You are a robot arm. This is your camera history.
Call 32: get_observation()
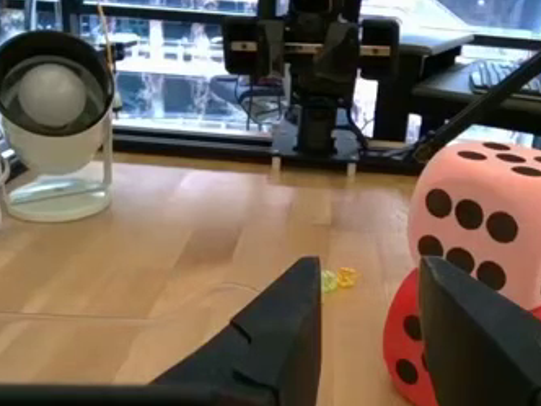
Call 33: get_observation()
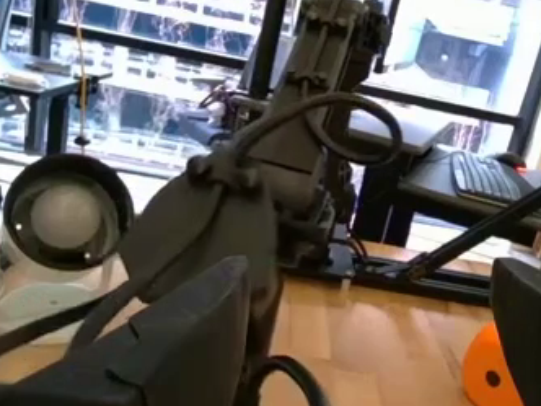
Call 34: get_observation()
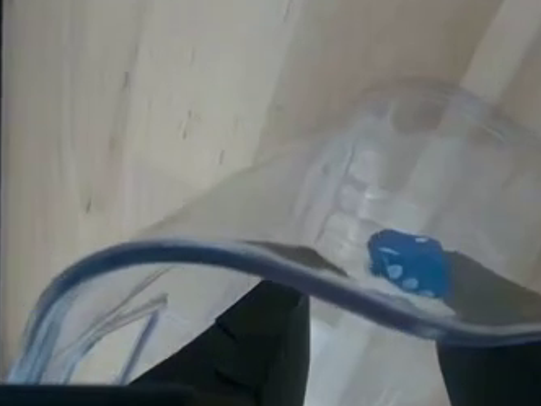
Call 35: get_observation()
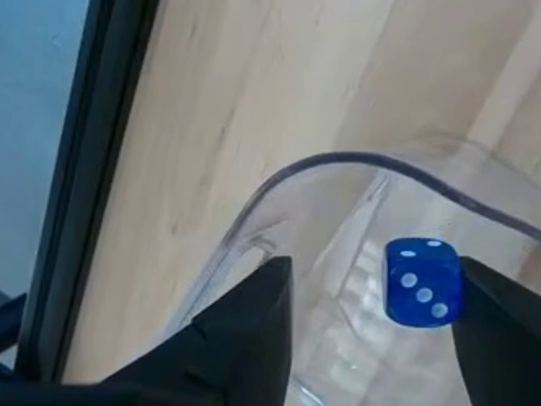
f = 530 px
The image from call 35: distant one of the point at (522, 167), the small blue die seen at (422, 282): the point at (522, 167)
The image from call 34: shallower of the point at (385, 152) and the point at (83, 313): the point at (385, 152)
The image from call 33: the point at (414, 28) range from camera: 298.5 centimetres
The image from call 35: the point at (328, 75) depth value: 21.2 centimetres
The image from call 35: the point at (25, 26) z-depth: 136.9 centimetres
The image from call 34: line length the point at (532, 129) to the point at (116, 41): 12.6 centimetres
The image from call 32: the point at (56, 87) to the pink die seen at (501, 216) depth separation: 25.9 centimetres
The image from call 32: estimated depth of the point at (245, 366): 6.4 centimetres
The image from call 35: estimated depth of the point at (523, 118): 18.4 centimetres
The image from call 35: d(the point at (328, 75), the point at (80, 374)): 23.1 centimetres
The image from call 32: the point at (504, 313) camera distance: 7.7 centimetres
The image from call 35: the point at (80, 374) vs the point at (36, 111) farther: the point at (36, 111)
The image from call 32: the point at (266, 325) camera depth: 7.5 centimetres
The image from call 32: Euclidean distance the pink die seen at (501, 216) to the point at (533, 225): 1.7 centimetres
